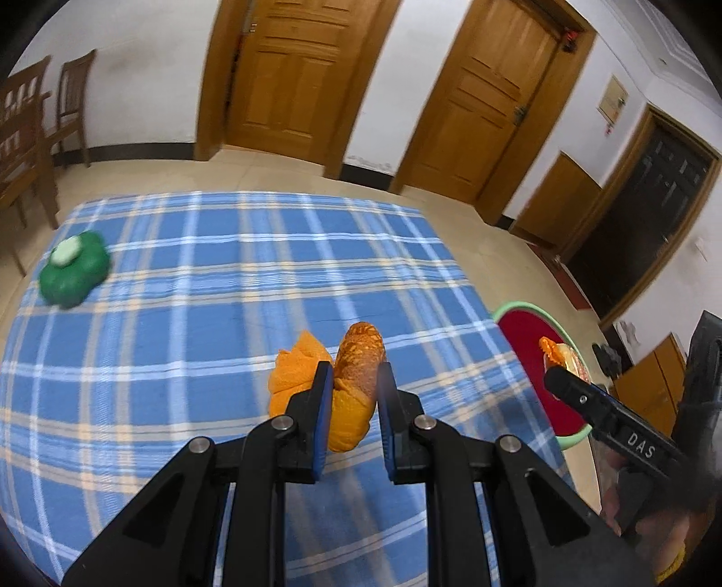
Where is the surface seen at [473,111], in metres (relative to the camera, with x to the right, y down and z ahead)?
(0.844, -1.361, 1.555)

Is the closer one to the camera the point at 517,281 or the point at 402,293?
the point at 402,293

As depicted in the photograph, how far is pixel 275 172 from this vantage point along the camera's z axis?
156.1 centimetres

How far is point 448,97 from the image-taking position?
146.4 centimetres

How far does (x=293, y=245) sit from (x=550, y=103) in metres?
2.248

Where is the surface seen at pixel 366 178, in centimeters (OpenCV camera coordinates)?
(6.0, -79.9, 172.5)

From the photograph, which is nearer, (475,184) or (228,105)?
(228,105)

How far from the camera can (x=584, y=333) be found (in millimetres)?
1516

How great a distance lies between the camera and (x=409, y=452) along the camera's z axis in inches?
2.74

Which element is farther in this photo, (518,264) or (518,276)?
(518,264)

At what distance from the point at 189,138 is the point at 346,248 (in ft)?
5.768

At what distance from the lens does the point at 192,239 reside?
25.8 centimetres

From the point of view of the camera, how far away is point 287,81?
1.365m

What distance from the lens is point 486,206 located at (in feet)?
6.817

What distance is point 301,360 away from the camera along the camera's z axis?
0.441ft

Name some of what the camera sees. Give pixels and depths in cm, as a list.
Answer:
- blue plaid tablecloth [203, 280]: 23.1 cm
- crumpled orange snack wrapper [359, 350]: 12.7 cm
- bin [510, 307]: 38.9 cm

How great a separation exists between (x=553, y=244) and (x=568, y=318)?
1.073m

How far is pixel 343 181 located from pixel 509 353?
5.522 feet
